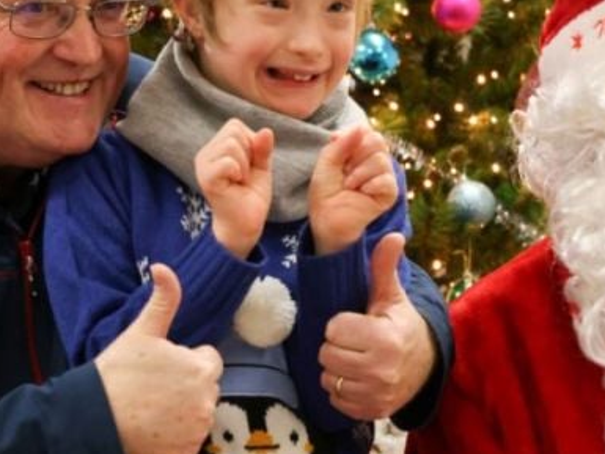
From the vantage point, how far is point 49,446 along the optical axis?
1.43 meters

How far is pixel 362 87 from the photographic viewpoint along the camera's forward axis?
12.3 feet

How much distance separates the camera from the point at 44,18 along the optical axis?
1.73 meters

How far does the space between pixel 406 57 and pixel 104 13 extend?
2.06m

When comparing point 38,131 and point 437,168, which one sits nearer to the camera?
point 38,131

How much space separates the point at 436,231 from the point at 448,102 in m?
0.43

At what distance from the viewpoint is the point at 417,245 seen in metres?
3.66

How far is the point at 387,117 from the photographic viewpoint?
3.53 metres

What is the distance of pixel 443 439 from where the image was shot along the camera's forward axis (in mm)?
1812

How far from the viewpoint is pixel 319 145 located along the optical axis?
1.74m

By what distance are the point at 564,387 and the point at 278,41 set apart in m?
0.58

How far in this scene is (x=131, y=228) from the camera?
1.70 meters

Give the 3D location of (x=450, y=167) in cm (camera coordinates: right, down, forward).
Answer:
(40, -16, 366)

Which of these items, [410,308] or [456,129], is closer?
[410,308]

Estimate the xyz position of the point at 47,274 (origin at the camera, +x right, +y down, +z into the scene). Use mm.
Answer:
(-314, 58, 1657)

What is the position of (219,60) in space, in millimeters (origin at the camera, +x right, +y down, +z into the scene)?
(-108, -216, 1749)

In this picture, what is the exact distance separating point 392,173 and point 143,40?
187cm

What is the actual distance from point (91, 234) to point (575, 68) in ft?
2.26

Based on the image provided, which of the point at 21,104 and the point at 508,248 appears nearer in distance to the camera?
the point at 21,104

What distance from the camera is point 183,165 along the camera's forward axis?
1.69 m

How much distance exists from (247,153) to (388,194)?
0.59 feet
